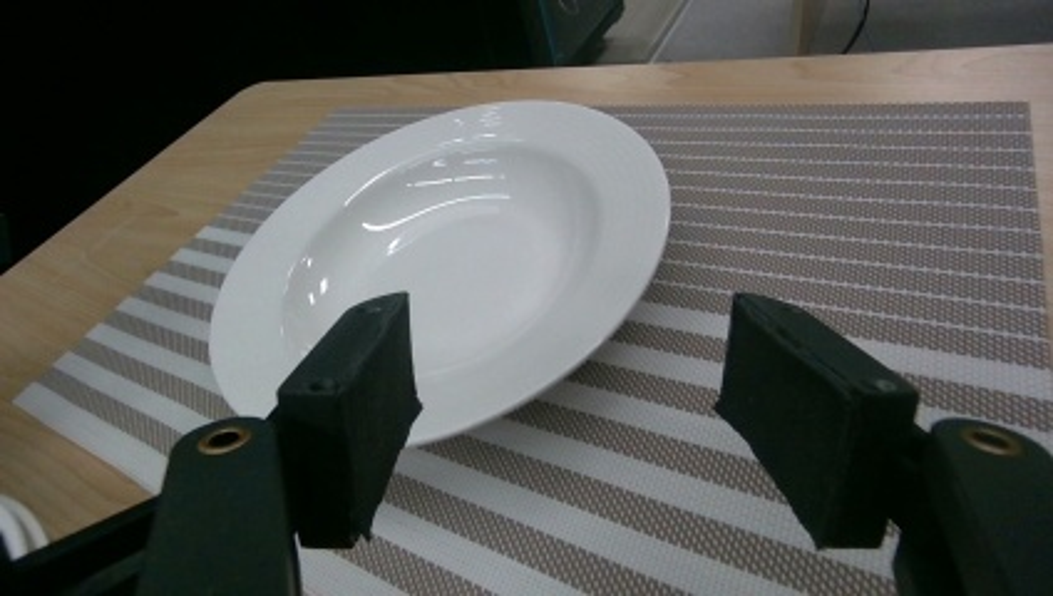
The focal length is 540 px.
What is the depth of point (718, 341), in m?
0.207
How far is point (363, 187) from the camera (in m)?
0.298
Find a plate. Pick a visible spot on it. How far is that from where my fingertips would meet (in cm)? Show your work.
Where the fingertips would meet: pixel (568, 329), depth: about 11.2 cm
Plate: pixel (492, 212), depth: about 28.5 cm
Forward = object depth - fingertip depth = 28.5 - 11.2 = 17.3 cm
Right of the fingertips: about -2.6 cm
Down from the fingertips: about -5.1 cm
Straight-line distance = sqrt(forward^2 + right^2 + down^2) = sqrt(17.3^2 + (-2.6)^2 + (-5.1)^2) = 18.2 cm
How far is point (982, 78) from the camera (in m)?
0.264
